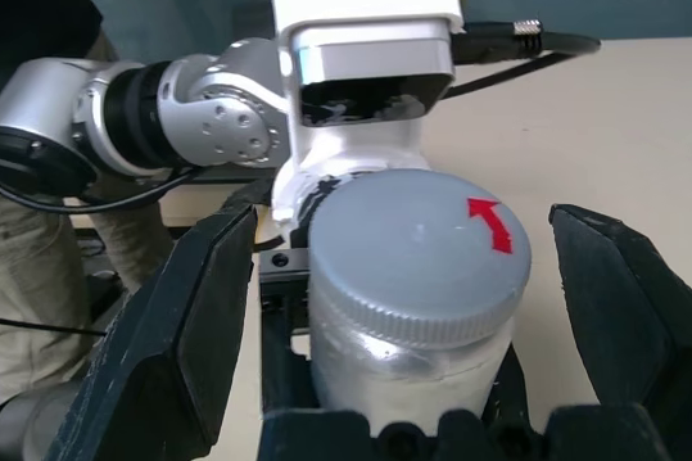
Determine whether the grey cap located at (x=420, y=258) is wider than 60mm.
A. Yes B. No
B
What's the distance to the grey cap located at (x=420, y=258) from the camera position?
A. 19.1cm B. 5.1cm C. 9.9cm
C
